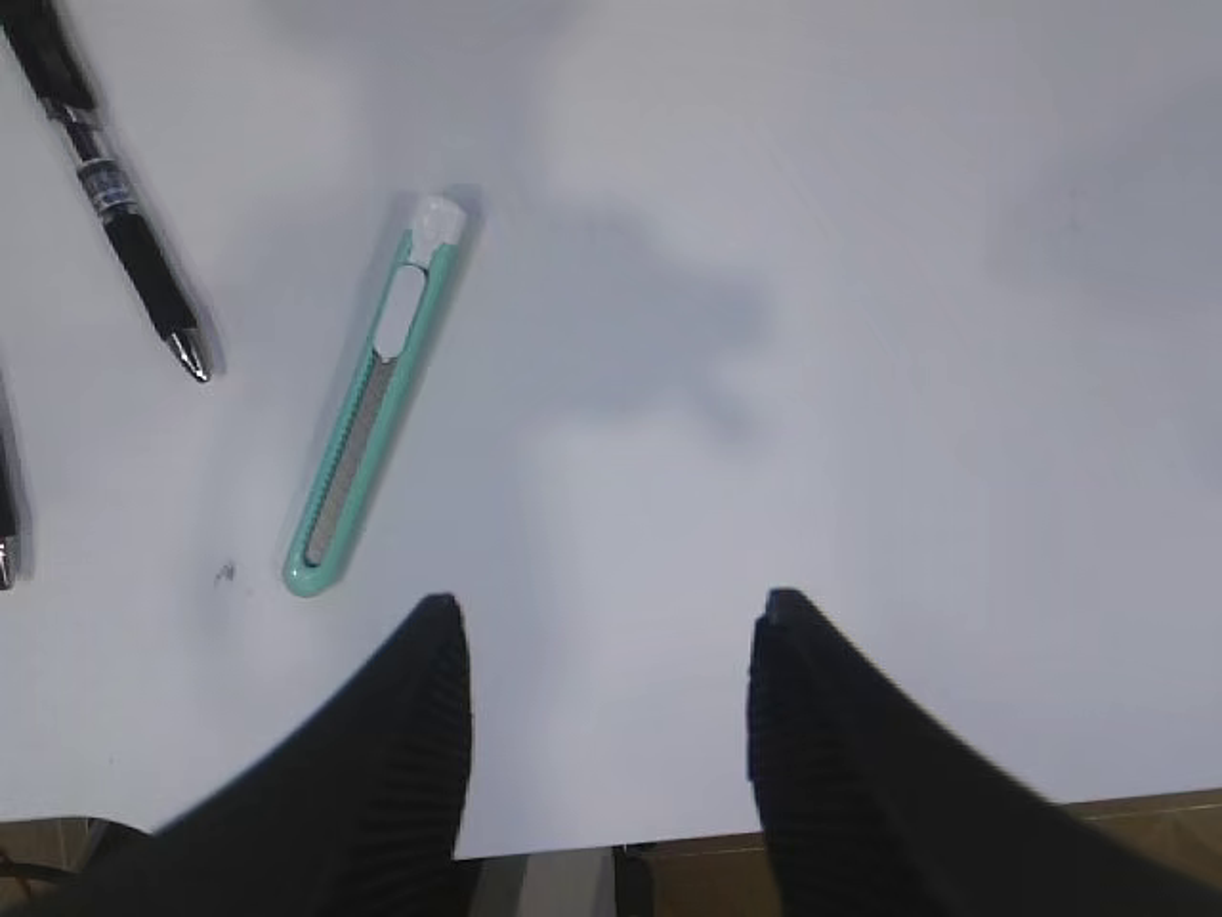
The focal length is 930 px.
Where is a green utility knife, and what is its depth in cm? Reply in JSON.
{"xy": [413, 291], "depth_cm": 28.0}
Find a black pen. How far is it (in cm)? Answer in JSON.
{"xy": [41, 65], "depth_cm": 28.2}
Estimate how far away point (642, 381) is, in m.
0.29
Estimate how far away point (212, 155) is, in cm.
29.2
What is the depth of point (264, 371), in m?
0.29
